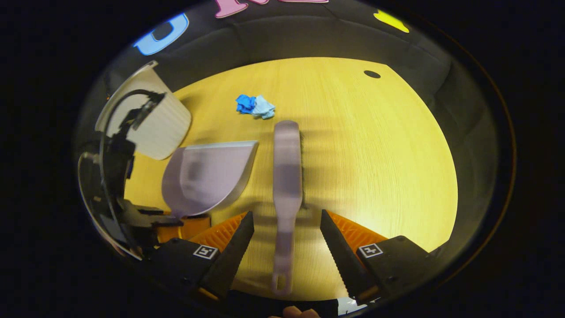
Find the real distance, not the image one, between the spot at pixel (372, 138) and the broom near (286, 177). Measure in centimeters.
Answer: 17.2
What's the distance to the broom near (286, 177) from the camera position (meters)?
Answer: 0.158
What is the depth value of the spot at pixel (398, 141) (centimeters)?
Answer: 19.3
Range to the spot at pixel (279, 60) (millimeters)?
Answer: 370
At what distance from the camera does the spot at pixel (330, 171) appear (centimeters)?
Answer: 19.8
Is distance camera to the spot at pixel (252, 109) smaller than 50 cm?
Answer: Yes.
